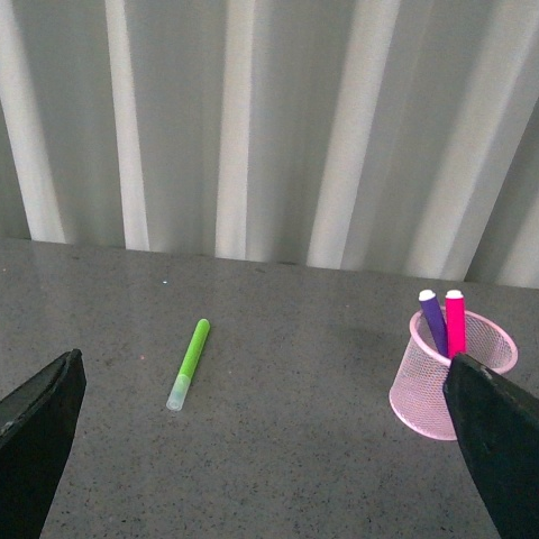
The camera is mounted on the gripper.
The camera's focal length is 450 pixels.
Q: Given the gripper's current pointing direction, how far ahead of the fingertips is the green marker at x=176, y=399?
A: 24.6 centimeters along the approach axis.
Q: With depth held fixed, what translation aligns the gripper with the green marker at x=176, y=399?
A: Adjust 5.1 centimeters to the left and 25.8 centimeters down.
